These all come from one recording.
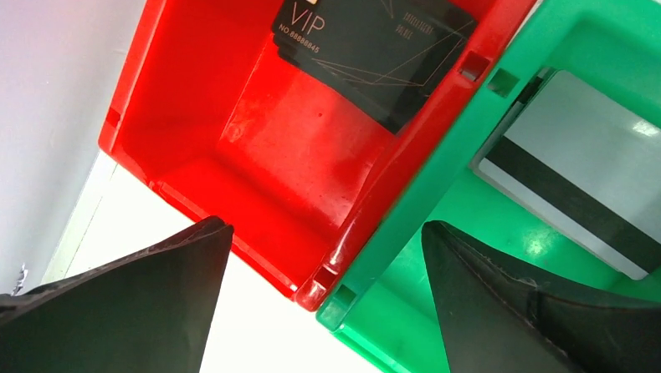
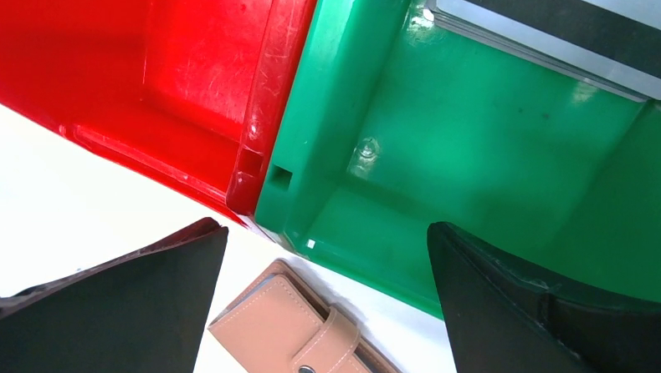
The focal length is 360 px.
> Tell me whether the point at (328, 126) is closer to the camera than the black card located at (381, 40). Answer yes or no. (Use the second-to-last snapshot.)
no
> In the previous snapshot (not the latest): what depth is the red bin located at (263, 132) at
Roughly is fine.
9 inches
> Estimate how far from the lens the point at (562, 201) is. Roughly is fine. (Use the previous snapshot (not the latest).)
6 inches
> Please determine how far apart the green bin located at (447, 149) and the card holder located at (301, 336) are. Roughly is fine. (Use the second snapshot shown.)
5 inches
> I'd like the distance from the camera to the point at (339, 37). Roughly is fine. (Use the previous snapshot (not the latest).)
7 inches
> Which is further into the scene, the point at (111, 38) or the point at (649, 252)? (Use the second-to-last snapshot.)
the point at (111, 38)
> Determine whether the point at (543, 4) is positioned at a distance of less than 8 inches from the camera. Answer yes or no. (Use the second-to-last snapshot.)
yes
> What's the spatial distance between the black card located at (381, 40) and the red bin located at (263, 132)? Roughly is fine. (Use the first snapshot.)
3 inches
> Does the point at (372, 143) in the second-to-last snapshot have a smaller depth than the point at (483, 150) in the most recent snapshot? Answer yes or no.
no
